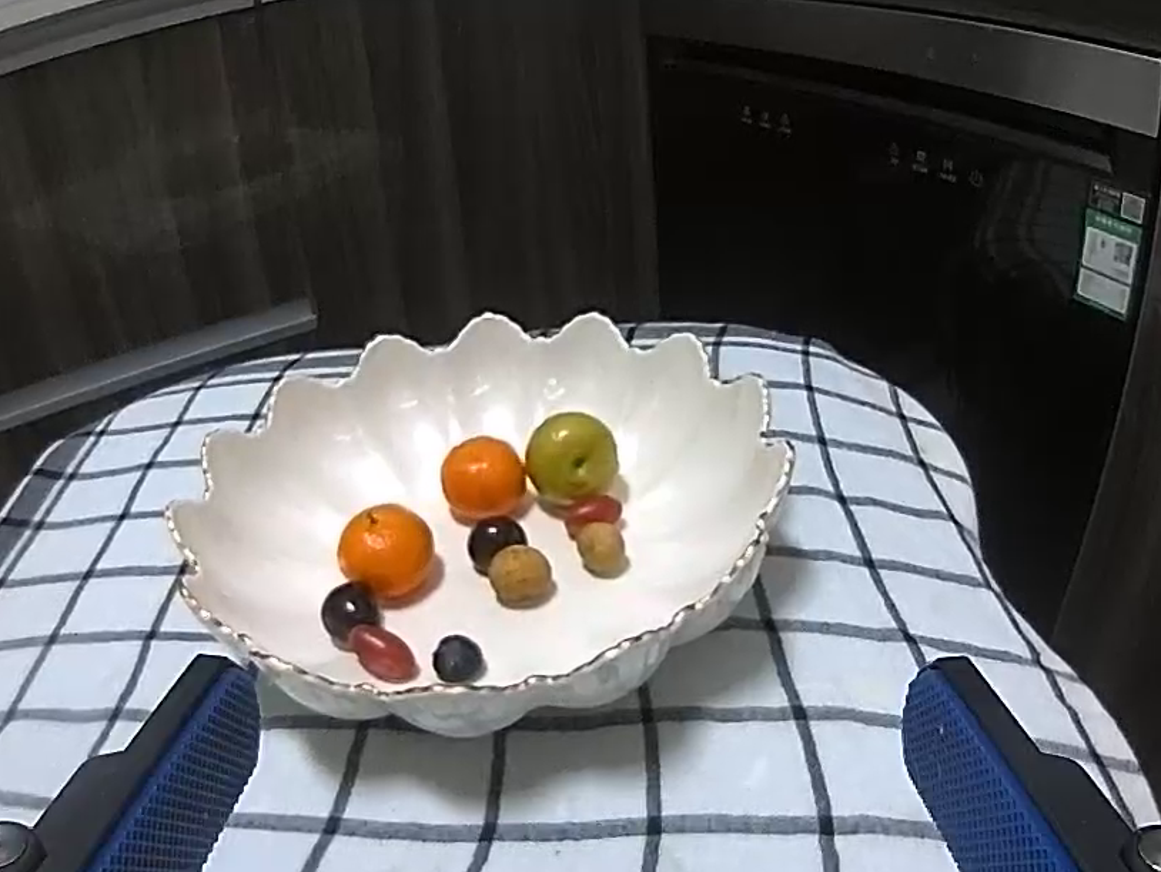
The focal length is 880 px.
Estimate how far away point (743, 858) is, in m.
0.272
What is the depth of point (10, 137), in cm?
65.6
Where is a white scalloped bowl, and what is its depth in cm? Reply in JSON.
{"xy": [334, 448], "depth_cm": 47.1}
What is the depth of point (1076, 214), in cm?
50.7
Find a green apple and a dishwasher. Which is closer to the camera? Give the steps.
Green apple: pixel (571, 454), depth: about 42.9 cm
Dishwasher: pixel (936, 197), depth: about 61.7 cm
Comparison: 42.9 < 61.7
Closer: green apple
